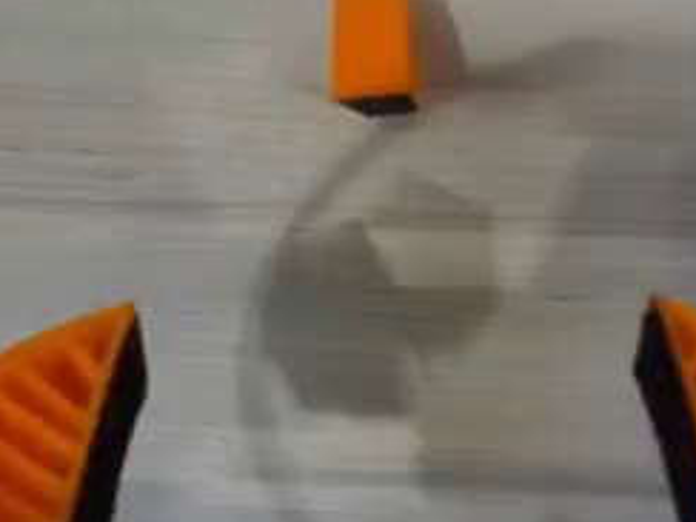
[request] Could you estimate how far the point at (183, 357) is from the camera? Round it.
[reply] 36 centimeters
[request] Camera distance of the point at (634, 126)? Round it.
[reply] 34 centimeters
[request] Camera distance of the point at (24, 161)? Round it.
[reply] 36 centimeters
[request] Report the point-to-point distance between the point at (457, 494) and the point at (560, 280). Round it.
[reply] 8 centimeters
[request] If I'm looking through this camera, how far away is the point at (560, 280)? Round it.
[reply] 35 centimeters
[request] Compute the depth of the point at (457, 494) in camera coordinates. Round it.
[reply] 36 centimeters
